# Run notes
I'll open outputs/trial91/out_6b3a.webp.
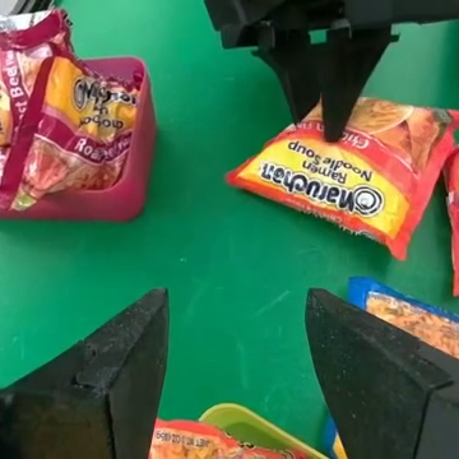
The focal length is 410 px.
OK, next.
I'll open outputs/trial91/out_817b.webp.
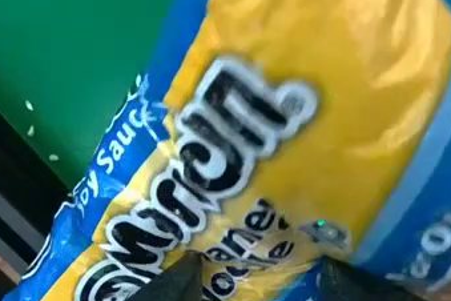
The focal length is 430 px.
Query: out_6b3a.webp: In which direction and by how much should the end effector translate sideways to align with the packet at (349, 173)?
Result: 9.7cm to the right, more or less.
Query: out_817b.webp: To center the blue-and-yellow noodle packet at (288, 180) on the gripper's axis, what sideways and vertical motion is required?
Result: About 0.2cm to the right and 3.0cm up.
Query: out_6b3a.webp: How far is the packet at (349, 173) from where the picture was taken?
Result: 29.9cm, roughly.
